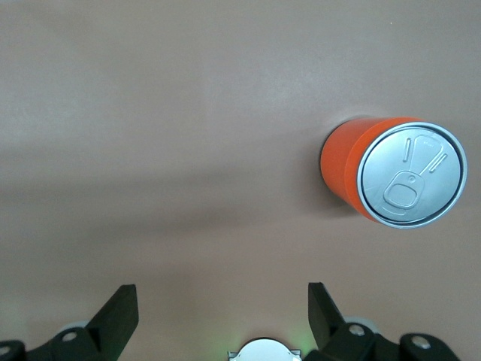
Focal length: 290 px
L/R of the orange can at (398, 169) w.r.t. gripper: right
vertical error from the tool axis to the orange can at (398, 169), wrist view (inches; positive means up): +2
gripper advance to level with the orange can at (398, 169) (inches): 11
